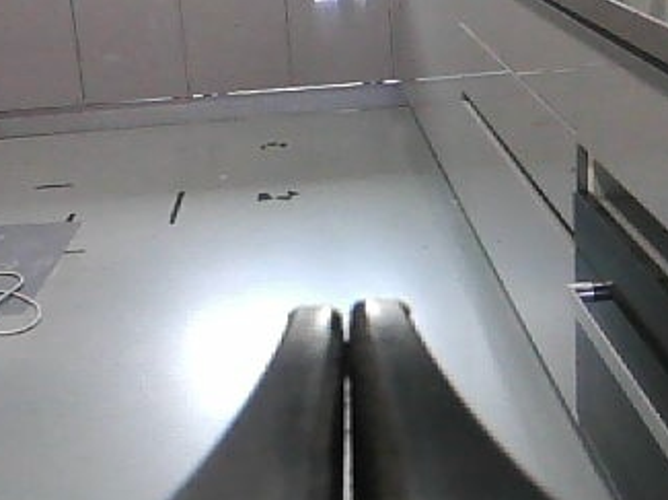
depth of the point at column 325, row 317 (meters) = 0.12
depth to the point at column 9, row 490 (meters) = 1.79
Distance (the point at column 163, row 108, the point at column 595, row 453) (meters) = 2.79
the point at column 595, row 453 depth estimate (meters) = 1.62
